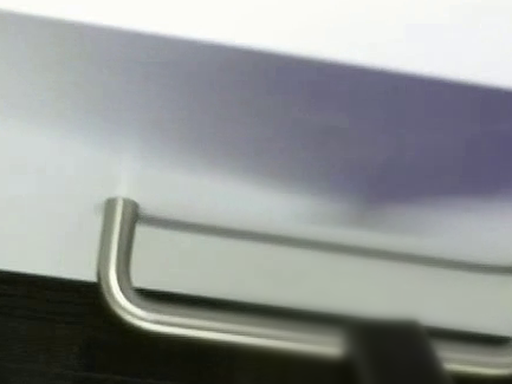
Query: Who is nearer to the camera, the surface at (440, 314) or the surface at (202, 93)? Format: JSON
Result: {"estimate": "surface at (202, 93)"}
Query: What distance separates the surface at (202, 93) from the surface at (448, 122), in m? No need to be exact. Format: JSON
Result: {"estimate_m": 0.04}
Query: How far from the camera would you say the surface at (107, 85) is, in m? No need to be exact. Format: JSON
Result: {"estimate_m": 0.15}
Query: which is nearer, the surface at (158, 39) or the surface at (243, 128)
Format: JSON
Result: {"estimate": "surface at (158, 39)"}
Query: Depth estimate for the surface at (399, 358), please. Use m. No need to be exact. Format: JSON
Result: {"estimate_m": 0.15}
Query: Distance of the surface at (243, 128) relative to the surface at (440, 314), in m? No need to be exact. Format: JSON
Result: {"estimate_m": 0.13}
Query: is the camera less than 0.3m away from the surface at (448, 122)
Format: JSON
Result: {"estimate": true}
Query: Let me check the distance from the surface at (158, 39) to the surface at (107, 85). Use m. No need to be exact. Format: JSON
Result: {"estimate_m": 0.02}
